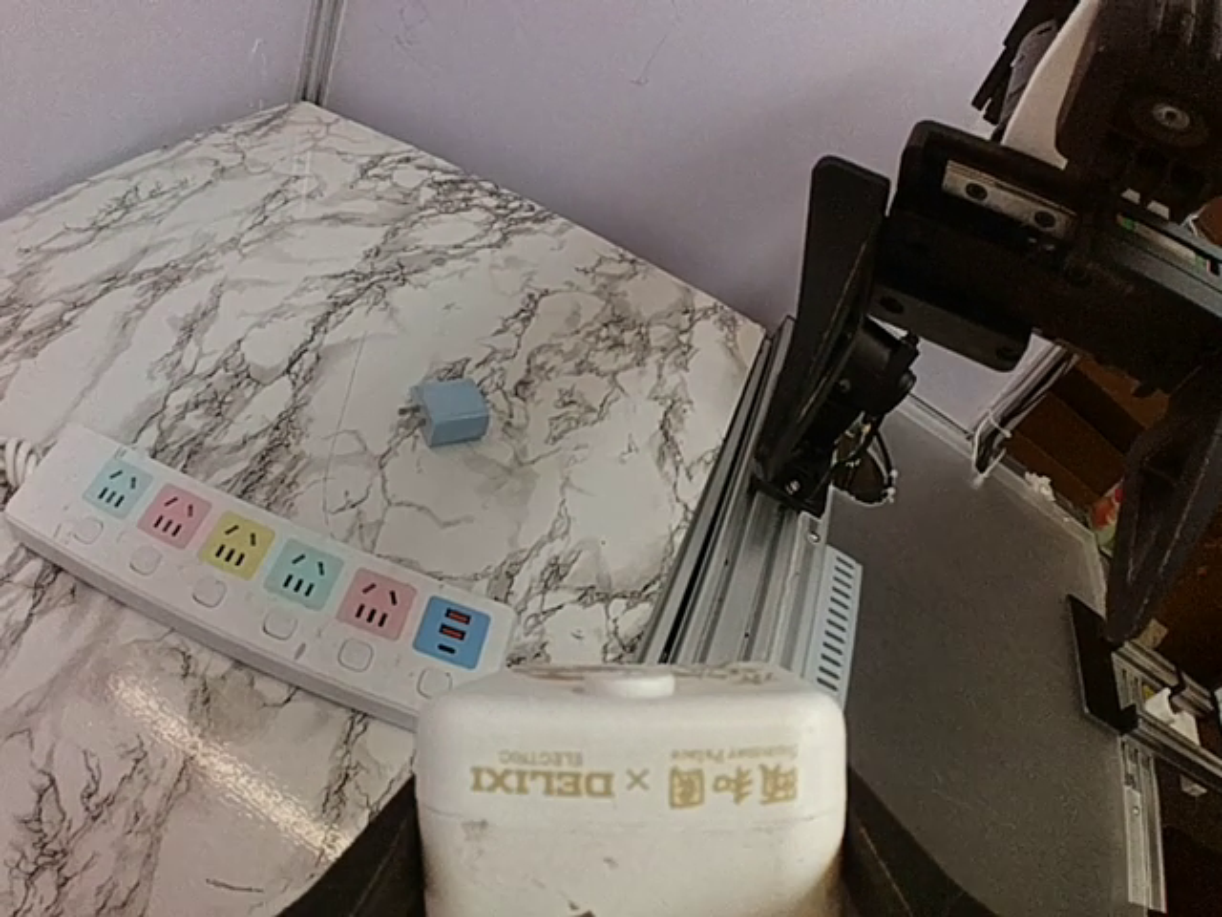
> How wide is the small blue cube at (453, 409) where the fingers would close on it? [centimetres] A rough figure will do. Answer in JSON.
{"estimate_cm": 5}
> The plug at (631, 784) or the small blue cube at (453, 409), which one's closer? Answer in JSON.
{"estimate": "plug"}
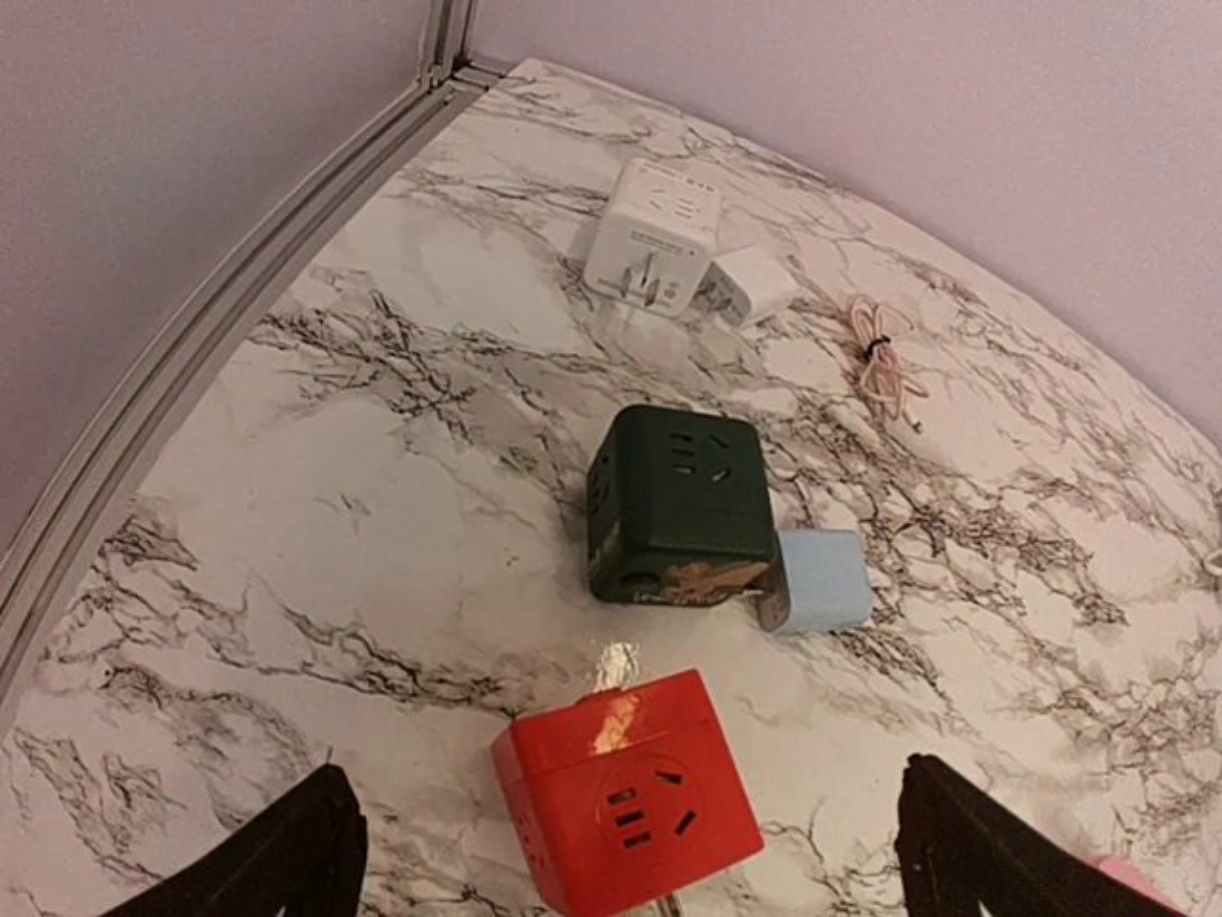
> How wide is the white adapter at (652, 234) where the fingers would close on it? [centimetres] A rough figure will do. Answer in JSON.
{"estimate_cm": 6}
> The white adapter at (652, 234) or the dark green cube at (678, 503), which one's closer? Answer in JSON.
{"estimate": "dark green cube"}
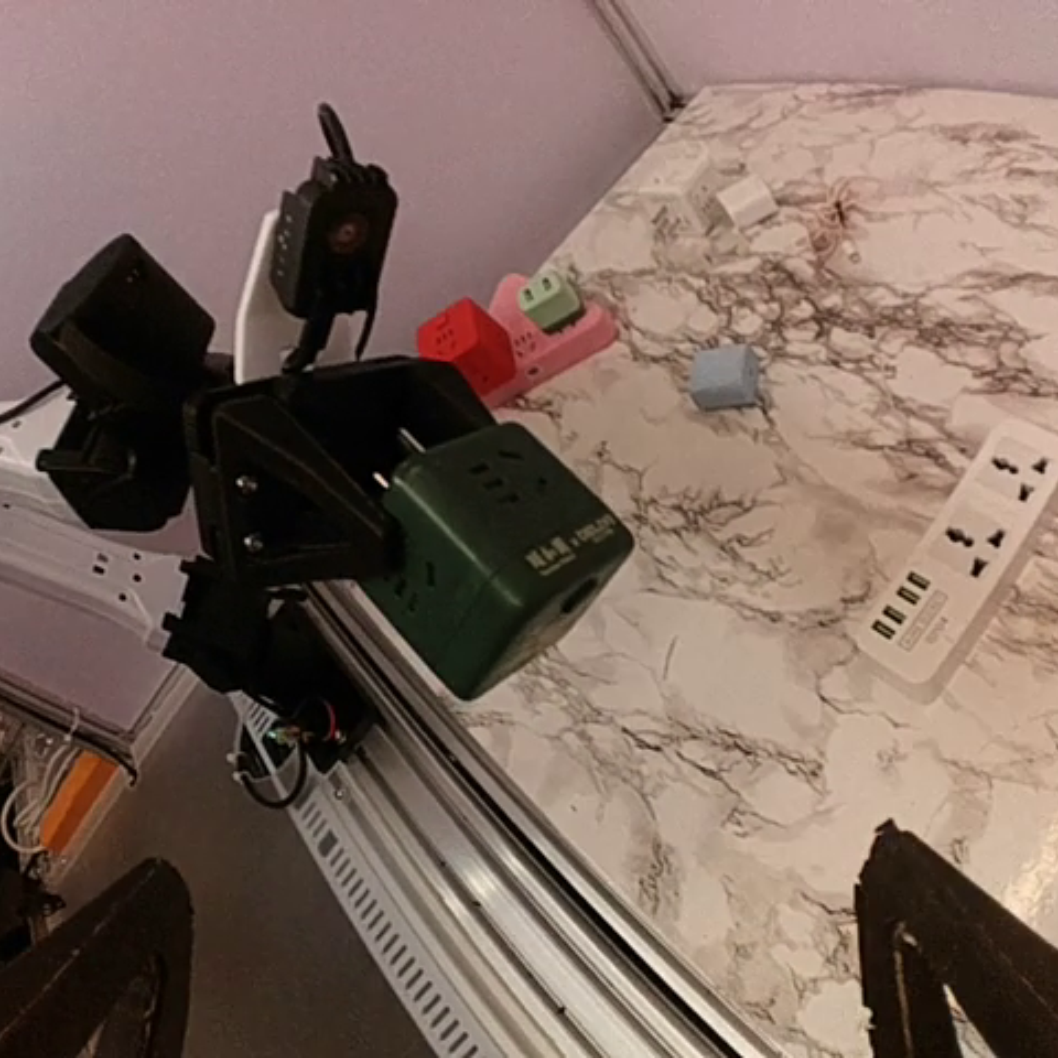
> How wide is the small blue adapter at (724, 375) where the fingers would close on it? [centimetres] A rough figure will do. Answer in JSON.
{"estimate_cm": 5}
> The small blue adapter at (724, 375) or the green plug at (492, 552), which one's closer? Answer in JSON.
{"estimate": "green plug"}
